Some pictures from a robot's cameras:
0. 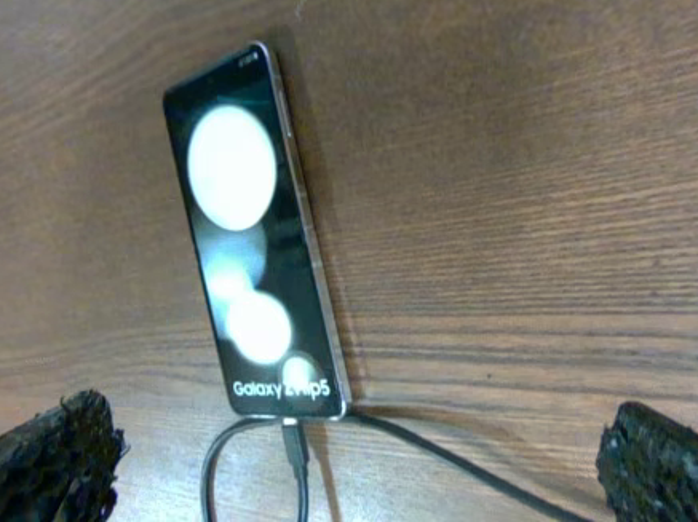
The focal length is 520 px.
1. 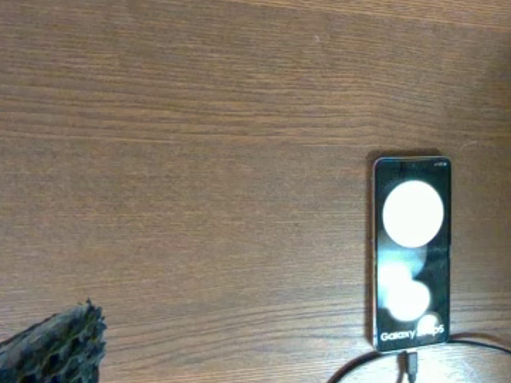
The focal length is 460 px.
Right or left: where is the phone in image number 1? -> right
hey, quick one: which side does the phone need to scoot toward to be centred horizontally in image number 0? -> right
